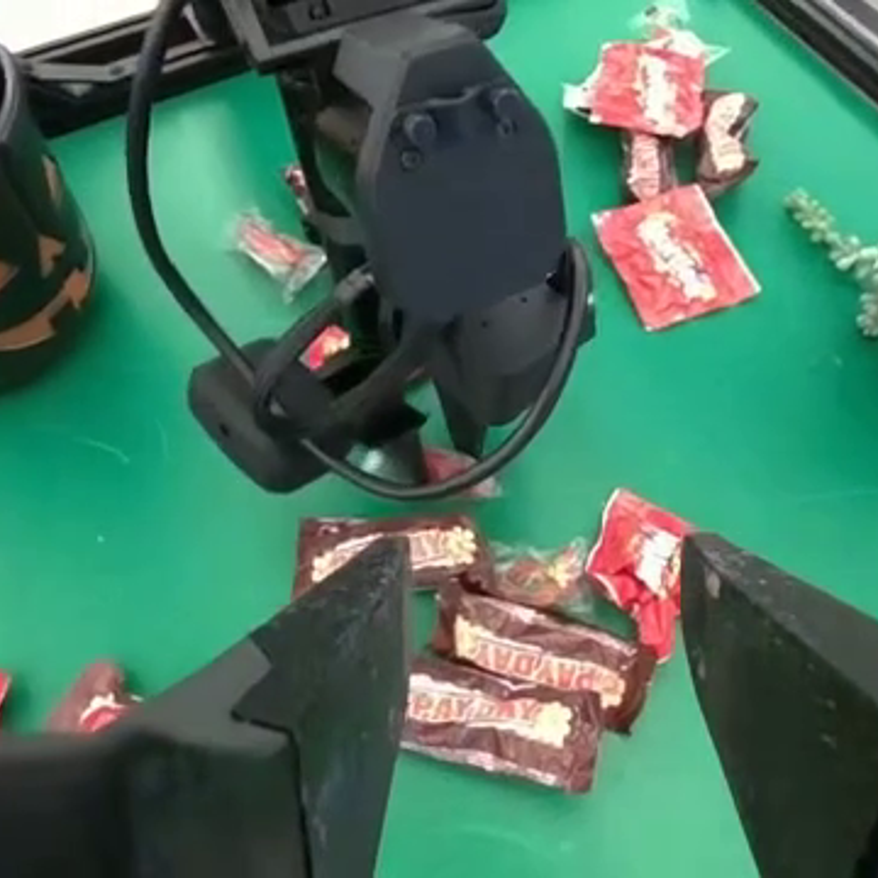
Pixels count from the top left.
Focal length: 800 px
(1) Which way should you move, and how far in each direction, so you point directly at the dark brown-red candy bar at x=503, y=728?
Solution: 3 mm left, 171 mm down
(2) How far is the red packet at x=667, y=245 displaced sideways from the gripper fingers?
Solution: 97 mm right
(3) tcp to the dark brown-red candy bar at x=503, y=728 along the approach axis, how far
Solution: approx. 166 mm
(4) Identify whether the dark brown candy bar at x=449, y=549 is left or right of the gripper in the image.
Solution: left
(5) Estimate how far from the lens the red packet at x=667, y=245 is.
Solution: approx. 468 mm
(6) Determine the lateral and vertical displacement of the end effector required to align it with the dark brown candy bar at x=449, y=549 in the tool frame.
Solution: 26 mm left, 122 mm down
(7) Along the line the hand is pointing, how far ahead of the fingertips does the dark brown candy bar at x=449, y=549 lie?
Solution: approx. 228 mm
